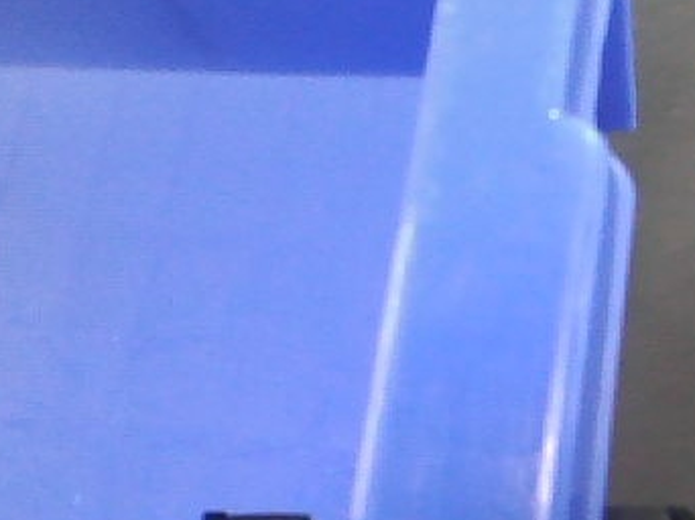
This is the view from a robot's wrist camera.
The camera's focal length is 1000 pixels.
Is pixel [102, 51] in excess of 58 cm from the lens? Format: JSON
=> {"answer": false}
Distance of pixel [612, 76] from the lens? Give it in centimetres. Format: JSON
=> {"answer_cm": 18.4}
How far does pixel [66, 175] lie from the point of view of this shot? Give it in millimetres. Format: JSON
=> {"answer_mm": 323}
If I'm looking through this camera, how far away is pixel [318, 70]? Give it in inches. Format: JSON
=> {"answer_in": 12.2}
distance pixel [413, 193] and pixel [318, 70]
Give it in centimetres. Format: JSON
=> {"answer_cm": 20.9}
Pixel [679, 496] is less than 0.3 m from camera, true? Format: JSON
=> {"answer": false}
